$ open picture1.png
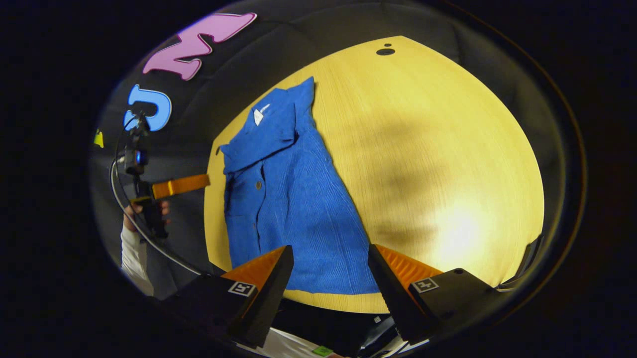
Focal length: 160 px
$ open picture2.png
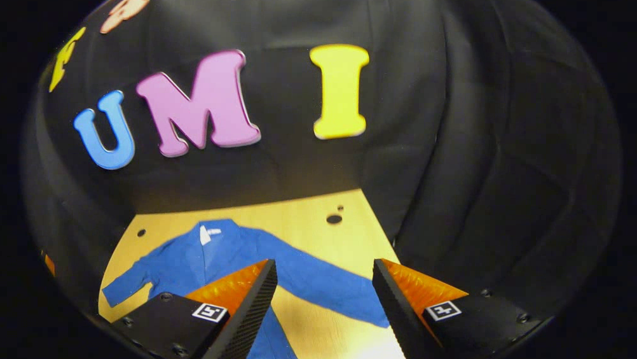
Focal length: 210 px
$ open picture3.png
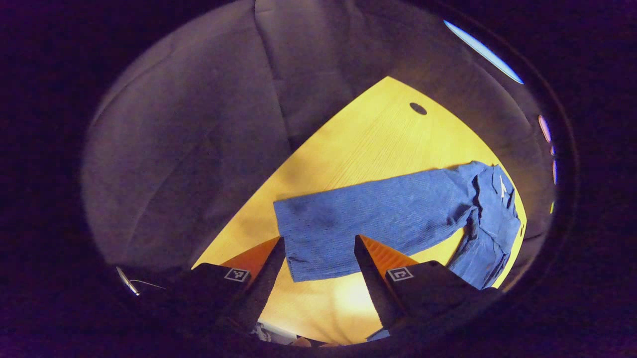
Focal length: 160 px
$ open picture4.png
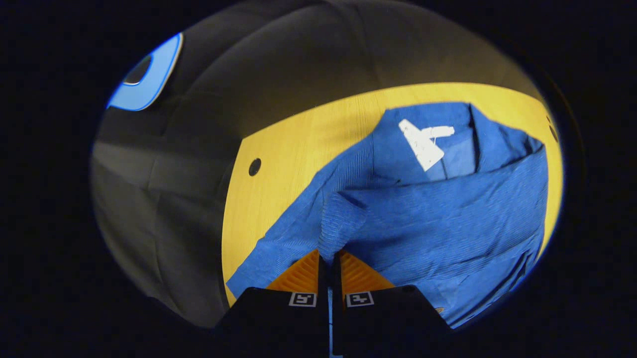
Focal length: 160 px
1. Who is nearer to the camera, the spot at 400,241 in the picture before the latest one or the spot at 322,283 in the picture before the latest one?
spot at 322,283 in the picture before the latest one
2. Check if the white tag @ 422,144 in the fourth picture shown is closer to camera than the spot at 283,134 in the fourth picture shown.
yes
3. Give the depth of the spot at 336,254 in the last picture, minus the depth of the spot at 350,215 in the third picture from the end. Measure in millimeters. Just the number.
-546
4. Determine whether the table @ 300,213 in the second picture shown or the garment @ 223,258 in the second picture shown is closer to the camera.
garment
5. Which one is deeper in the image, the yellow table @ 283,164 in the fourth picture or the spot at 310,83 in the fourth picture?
yellow table @ 283,164 in the fourth picture
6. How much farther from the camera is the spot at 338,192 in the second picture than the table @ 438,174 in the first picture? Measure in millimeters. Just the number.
602
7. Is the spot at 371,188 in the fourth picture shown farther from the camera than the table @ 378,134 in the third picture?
no
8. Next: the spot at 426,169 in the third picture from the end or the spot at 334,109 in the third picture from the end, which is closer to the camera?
spot at 334,109 in the third picture from the end
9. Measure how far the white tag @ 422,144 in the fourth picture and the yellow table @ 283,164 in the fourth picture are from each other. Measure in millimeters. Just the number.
256
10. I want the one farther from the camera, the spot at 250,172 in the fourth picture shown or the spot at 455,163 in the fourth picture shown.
spot at 250,172 in the fourth picture shown
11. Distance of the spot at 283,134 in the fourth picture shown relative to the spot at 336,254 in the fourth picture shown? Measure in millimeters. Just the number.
316
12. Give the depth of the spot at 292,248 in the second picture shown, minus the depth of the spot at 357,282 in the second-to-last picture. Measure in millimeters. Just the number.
374
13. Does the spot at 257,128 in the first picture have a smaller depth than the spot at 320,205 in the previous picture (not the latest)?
no
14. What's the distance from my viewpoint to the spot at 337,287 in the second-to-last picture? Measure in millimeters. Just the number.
183
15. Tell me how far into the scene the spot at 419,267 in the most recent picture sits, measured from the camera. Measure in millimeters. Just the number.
123
